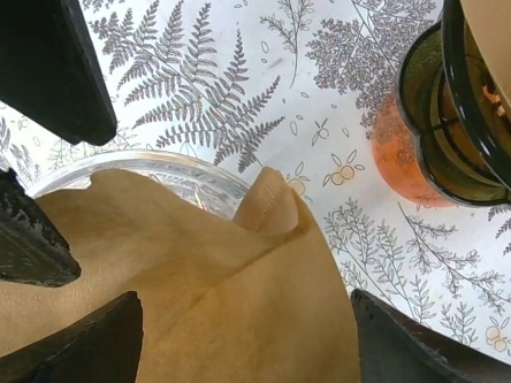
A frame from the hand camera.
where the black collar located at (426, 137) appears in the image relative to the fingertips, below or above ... Above
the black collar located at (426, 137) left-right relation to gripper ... Right
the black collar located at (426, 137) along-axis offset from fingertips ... 2.5 inches
